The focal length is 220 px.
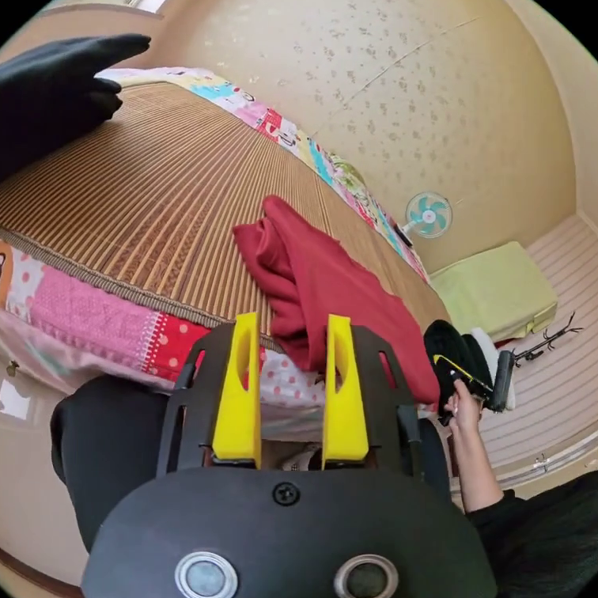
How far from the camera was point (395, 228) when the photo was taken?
7.234 feet

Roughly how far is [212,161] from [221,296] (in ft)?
1.38

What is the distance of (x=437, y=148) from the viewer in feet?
5.62

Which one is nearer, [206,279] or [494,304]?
[206,279]

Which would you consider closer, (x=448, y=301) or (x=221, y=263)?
(x=221, y=263)

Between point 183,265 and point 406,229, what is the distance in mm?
2447

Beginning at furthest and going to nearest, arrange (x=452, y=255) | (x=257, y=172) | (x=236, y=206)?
(x=452, y=255) > (x=257, y=172) > (x=236, y=206)

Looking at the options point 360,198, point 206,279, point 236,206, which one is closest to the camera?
point 206,279

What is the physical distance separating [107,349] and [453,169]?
9.487 ft

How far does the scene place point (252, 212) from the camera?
482mm

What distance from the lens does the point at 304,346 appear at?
342 millimetres

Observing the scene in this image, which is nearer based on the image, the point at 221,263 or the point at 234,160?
the point at 221,263

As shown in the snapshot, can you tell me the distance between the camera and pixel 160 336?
0.727 feet

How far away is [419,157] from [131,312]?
8.477 feet

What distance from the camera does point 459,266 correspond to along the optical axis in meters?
2.71

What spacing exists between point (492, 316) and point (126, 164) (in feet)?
11.23

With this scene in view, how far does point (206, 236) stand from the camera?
0.34 metres

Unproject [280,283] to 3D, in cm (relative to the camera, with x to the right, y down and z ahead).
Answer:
(-2.9, -2.5, 35.3)

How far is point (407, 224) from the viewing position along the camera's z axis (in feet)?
7.12

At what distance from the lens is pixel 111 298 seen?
19.6 centimetres

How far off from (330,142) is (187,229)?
80.57 inches

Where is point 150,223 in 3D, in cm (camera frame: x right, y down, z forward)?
(-21.9, -11.7, 28.0)

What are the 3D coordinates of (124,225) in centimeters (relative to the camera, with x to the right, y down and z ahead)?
(-24.3, -11.0, 24.7)
